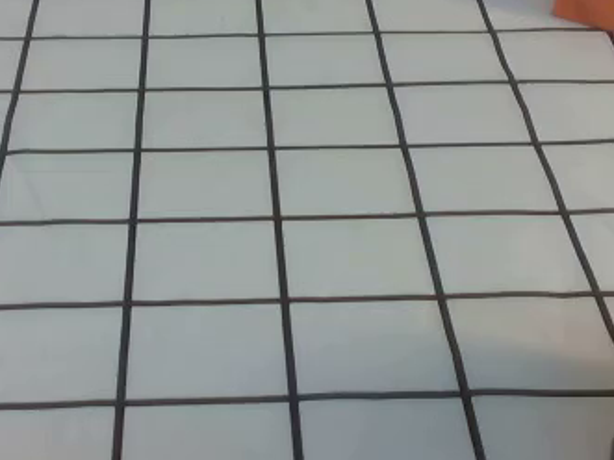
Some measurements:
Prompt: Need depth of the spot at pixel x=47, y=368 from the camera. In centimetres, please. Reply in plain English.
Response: The distance between the lens and the spot at pixel x=47, y=368 is 33.5cm.

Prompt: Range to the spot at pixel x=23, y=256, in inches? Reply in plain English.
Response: The range from the camera to the spot at pixel x=23, y=256 is 14.7in.

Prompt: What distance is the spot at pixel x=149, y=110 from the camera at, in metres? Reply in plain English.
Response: The range from the camera to the spot at pixel x=149, y=110 is 0.444m.

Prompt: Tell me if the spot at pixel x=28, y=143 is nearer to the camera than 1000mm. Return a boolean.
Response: true

